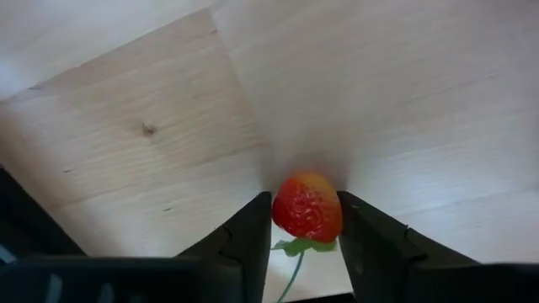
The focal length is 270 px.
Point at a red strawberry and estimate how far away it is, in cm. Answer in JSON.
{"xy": [307, 206], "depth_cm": 9.1}
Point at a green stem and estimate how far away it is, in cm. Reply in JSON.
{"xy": [298, 267], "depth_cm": 13.2}
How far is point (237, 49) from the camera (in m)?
0.084
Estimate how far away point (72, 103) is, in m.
0.098
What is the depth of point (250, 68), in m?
0.086
